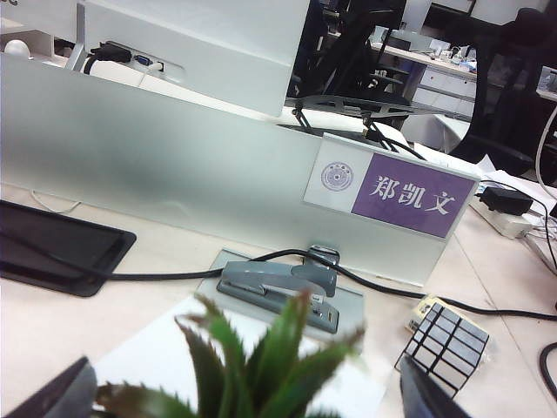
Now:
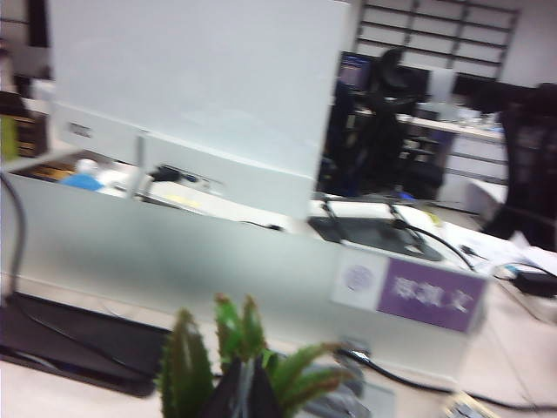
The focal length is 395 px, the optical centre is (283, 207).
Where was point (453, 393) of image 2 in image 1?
[425, 297]
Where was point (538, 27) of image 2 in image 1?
out of view
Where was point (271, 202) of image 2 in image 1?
[238, 93]
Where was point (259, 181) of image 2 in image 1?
[225, 66]
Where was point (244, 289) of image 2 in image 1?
[206, 186]
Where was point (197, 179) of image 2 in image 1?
[150, 62]
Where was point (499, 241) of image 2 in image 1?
[467, 164]
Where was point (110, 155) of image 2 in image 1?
[45, 29]
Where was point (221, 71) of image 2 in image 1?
out of view
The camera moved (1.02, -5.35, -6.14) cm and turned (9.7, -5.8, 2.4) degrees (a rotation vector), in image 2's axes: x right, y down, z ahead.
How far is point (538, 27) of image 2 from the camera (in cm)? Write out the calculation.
Same point in image 1: out of view, so can't triangulate
Depth: about 437.7 cm
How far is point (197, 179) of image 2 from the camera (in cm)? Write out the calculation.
Same point in image 1: (150, 62)
Lens distortion: small
With the camera's turn undone = (150, 62) rotated by (-9.7, 5.8, -2.4) degrees = (194, 141)
Shift in y = 141 - 179 = -38 px
Pixels from centre = 141 - 207 = -66 px
Depth = (focal length * move down - pixels from centre * move ahead) / shift = (395 * (-5.35) - (-66) * (-6.14)) / (-38) = (-2113.25 - 405.24) / (-38) = -2518.49 / (-38) = 66.3 cm
